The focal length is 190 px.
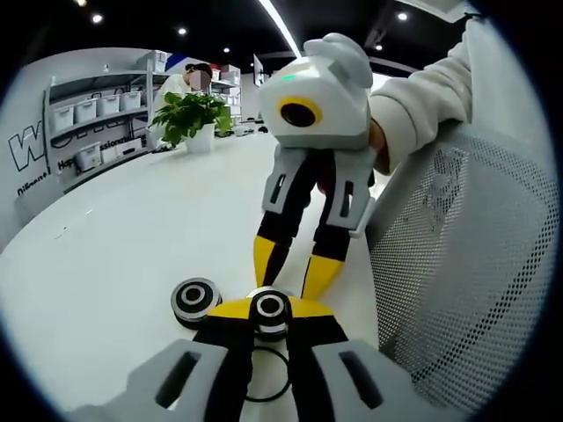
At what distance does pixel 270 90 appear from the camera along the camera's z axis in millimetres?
95

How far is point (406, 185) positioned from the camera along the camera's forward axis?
20.4 centimetres

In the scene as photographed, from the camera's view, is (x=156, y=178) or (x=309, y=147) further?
(x=156, y=178)

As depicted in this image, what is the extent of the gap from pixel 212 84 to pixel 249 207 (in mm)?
4019

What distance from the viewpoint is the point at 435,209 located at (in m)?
0.15

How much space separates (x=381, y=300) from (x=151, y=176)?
63.4 cm

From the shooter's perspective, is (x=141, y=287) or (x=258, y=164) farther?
(x=258, y=164)

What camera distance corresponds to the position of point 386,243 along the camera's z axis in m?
0.20

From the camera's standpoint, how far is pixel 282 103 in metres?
0.10

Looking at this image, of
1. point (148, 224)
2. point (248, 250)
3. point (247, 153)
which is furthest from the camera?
point (247, 153)

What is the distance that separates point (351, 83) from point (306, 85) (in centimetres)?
3.4

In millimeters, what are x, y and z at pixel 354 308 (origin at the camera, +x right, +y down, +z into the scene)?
(65, 79, 134)

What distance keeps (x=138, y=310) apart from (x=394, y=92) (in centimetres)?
36.2

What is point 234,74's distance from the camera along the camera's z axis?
10.814 feet

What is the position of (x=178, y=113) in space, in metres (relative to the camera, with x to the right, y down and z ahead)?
(-0.402, -0.408, 0.597)

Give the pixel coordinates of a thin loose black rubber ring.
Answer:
(262, 400)

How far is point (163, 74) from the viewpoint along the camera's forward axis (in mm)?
1690

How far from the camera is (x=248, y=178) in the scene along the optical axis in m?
0.42
